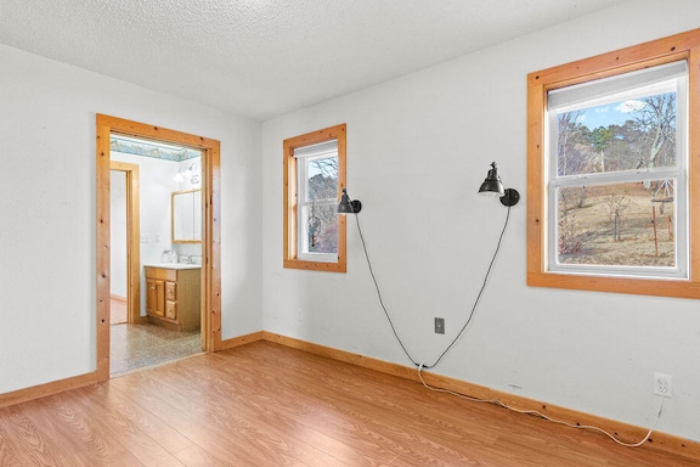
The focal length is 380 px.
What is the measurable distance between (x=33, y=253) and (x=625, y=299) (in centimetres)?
391

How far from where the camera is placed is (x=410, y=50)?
2.77m

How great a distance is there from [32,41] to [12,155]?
30.9 inches

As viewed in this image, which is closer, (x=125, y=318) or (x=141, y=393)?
(x=141, y=393)

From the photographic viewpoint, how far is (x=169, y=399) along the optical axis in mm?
2658

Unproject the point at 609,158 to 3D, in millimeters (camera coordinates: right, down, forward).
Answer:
(1590, -459, 2396)

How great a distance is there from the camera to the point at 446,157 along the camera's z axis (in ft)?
9.58

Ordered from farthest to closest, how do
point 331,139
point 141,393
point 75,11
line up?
point 331,139 > point 141,393 > point 75,11

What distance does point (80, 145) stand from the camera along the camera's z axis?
292 cm

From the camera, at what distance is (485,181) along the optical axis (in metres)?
2.46

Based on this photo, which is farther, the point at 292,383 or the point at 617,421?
the point at 292,383

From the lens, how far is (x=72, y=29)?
239 centimetres

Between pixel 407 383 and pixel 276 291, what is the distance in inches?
71.0

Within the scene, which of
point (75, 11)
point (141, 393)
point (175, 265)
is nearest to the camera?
point (75, 11)

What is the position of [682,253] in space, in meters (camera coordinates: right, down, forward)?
(1.83, 0.11, 2.16)

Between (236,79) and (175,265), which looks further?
(175,265)

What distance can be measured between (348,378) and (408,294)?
2.78 ft

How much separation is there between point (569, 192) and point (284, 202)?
2643mm

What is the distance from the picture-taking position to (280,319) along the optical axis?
414 centimetres

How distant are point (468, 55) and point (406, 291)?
1.85 metres

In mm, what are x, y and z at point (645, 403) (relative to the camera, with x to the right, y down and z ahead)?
(1653, 949, 2184)

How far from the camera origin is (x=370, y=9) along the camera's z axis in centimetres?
227

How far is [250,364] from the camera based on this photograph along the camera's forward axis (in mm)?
3438
